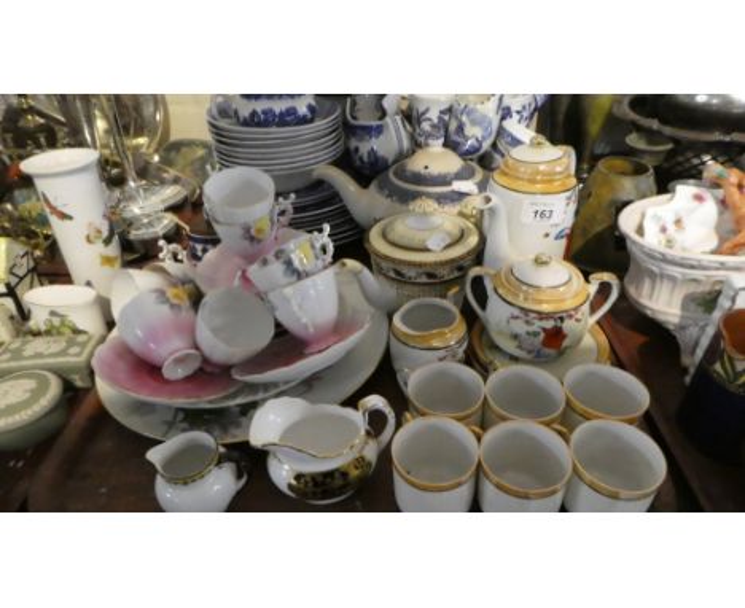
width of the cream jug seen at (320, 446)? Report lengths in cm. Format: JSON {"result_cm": 11.8}
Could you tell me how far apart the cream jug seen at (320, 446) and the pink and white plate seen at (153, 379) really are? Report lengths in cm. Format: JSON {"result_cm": 17.1}
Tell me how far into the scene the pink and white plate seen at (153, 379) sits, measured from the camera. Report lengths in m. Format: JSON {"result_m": 0.741}
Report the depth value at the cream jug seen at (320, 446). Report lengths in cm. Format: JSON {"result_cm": 72.8}
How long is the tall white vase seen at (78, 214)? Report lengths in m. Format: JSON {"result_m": 0.178}
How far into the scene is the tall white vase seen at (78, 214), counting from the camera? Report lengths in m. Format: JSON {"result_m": 0.891}
